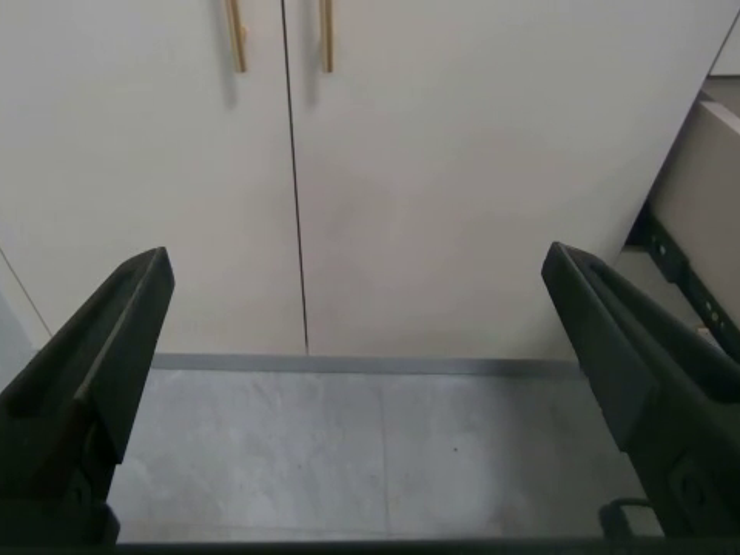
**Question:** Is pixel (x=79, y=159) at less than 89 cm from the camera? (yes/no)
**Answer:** yes

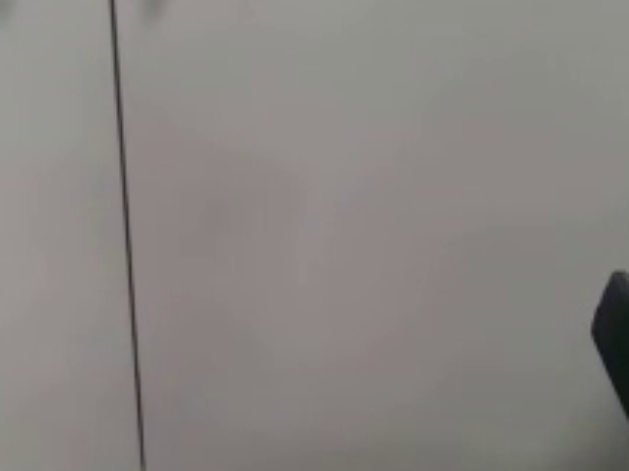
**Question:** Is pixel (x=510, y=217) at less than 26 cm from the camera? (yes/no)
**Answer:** no

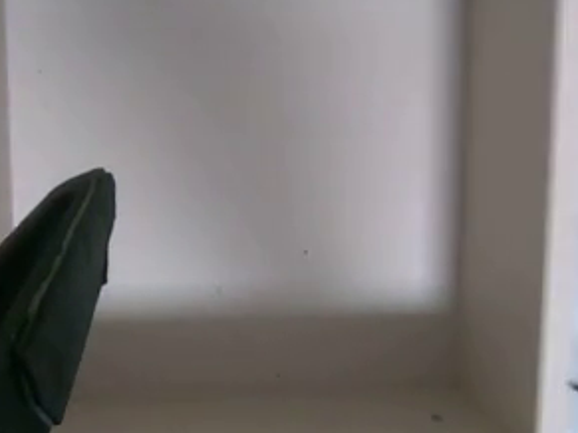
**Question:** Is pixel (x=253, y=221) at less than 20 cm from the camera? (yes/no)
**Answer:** no

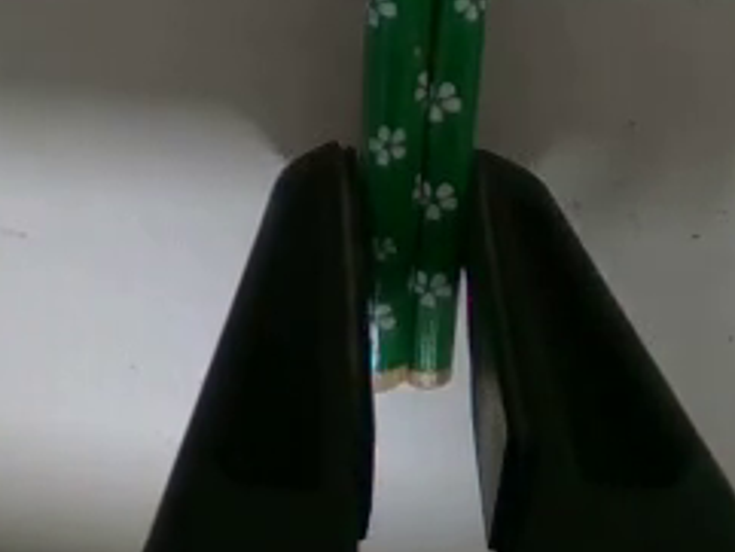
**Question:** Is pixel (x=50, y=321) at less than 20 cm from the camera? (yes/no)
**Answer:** yes

